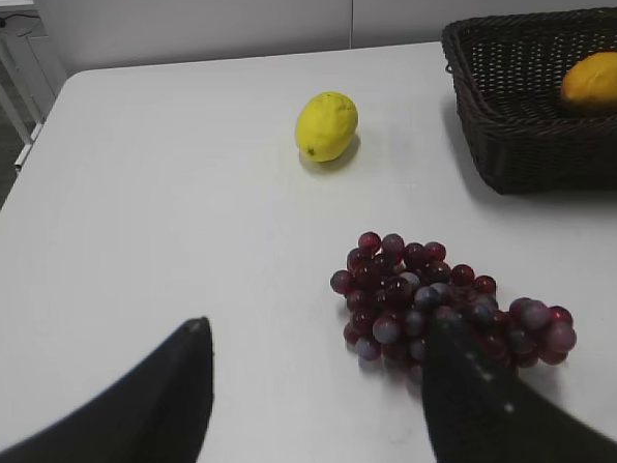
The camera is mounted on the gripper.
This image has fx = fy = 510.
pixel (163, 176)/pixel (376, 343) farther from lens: pixel (163, 176)
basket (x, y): (539, 143)
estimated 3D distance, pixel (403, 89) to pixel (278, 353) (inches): 14.3
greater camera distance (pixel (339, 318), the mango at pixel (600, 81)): mango at pixel (600, 81)
